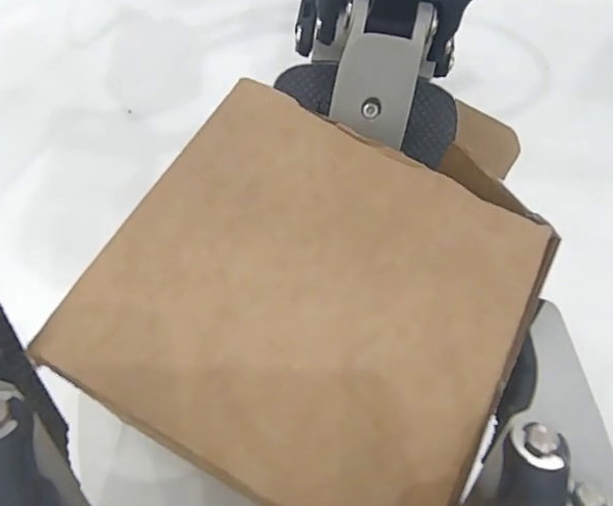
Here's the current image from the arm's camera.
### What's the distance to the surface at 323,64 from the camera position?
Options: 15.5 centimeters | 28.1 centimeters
15.5 centimeters

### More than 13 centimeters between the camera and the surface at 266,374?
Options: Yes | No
No

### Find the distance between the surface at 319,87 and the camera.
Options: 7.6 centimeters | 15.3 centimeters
15.3 centimeters

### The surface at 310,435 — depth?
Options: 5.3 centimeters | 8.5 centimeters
8.5 centimeters

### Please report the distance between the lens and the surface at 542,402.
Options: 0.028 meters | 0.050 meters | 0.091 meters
0.091 meters

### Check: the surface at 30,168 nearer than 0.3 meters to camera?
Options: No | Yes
Yes

